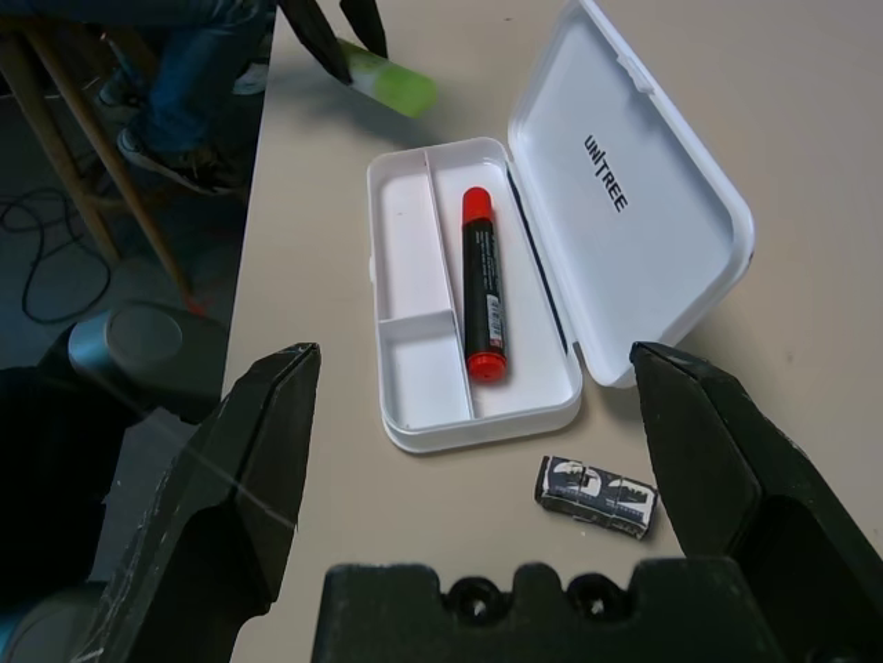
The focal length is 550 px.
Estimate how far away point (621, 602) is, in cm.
6.0
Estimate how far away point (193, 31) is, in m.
0.94
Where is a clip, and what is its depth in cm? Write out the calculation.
Location: (593, 495)
Edge pixels: (538, 478), (653, 515)
Apparent size = sqrt((653 - 538)**2 + (515 - 478)**2) = 121 px
Physical size ~ 3.9 cm
Distance = focal length * physical size / apparent size = 550 * 3.9 / 121 = 17.7 cm
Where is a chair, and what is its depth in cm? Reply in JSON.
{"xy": [91, 127], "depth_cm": 105.2}
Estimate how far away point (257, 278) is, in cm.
30.0
